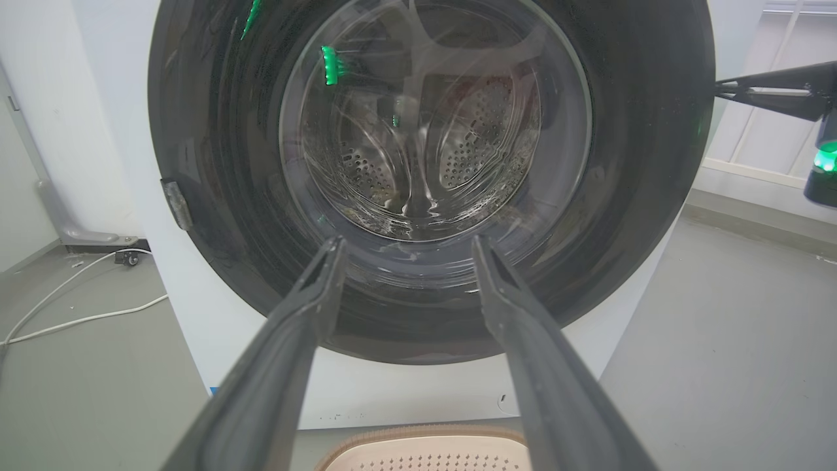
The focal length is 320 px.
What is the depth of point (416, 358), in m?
0.39
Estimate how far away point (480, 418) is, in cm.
56.1
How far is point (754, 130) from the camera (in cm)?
132.2
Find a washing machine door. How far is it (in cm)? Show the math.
Location: (216, 164)
Edge pixels: (162, 182), (691, 182)
Apparent size = 691 - 162 = 529 px
Physical size ~ 49.2 cm
Distance = focal length * physical size / apparent size = 320 * 49.2 / 529 = 29.8 cm
